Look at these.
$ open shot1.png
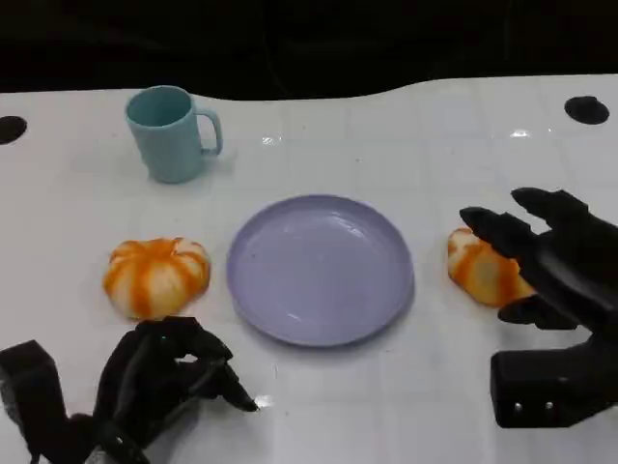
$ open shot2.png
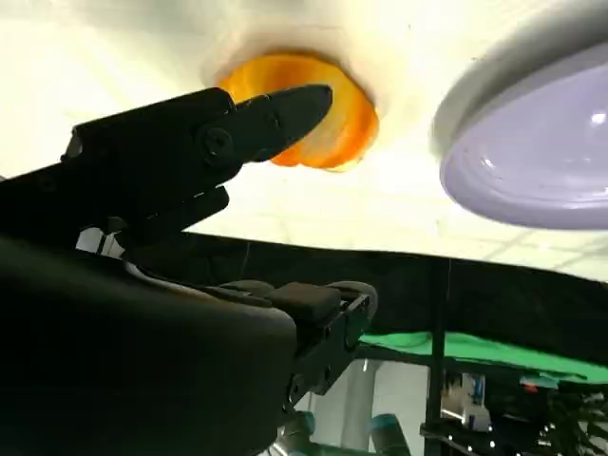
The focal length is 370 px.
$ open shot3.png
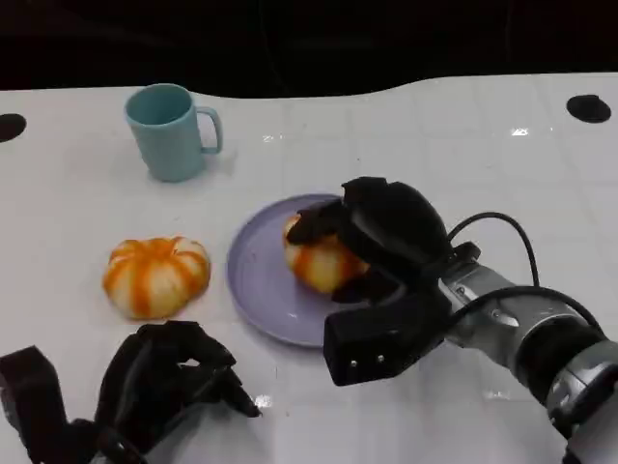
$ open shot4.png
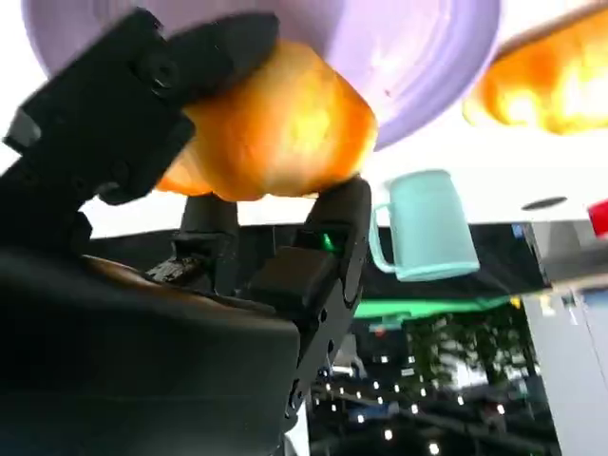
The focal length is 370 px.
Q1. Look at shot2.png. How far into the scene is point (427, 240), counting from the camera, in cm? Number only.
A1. 44.0

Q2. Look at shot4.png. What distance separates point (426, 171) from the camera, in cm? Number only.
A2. 35.5

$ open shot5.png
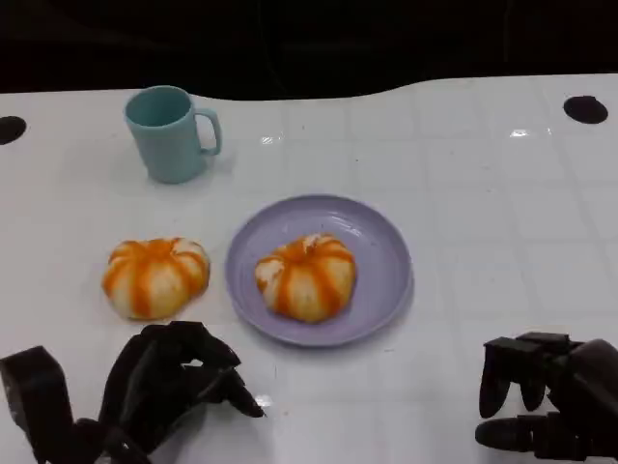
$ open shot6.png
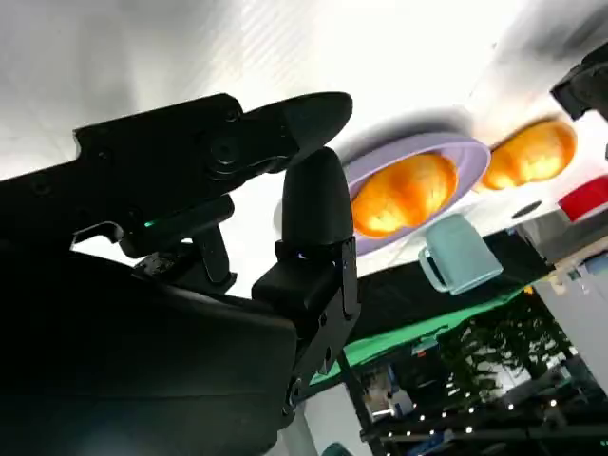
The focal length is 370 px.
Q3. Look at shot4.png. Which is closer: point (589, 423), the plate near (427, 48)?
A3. plate near (427, 48)

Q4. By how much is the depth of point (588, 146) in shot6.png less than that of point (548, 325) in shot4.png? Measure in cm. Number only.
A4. 147.5

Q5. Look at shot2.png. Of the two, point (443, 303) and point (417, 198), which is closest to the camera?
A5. point (417, 198)

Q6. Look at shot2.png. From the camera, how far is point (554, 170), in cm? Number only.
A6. 25.5

